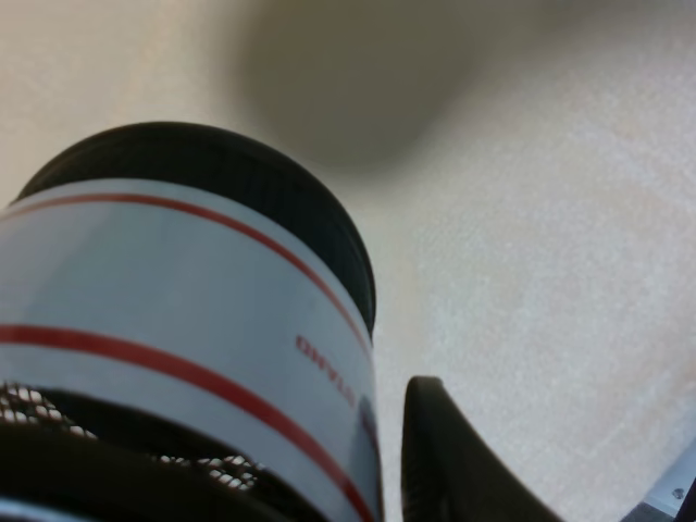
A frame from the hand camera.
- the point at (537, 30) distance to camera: 0.210 m
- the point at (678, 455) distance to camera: 0.307 m
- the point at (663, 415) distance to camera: 0.294 m
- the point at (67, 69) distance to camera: 0.213 m
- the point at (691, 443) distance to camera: 0.303 m
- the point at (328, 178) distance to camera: 0.234 m
